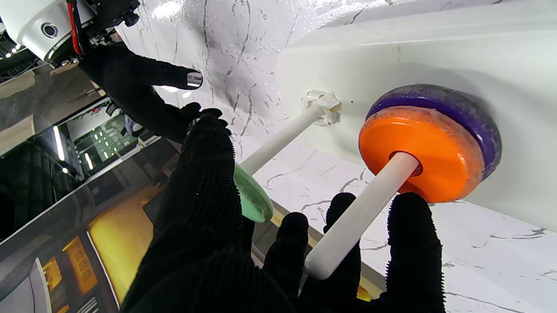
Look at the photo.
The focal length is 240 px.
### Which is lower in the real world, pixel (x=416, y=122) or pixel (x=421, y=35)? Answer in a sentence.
It's pixel (x=421, y=35).

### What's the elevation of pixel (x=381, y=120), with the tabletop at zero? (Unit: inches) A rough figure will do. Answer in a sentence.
Its height is 2 in.

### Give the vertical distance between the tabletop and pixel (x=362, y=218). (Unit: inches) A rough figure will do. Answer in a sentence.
Its height is 4 in.

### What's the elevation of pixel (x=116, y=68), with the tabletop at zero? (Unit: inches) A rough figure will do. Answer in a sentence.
It's 4 in up.

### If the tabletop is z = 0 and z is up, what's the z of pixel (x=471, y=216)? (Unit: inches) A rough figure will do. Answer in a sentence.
It's 0 in up.

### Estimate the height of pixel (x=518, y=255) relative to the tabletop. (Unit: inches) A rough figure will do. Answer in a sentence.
Its height is 0 in.

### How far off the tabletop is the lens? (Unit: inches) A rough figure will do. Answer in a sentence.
The camera is at 5 in.

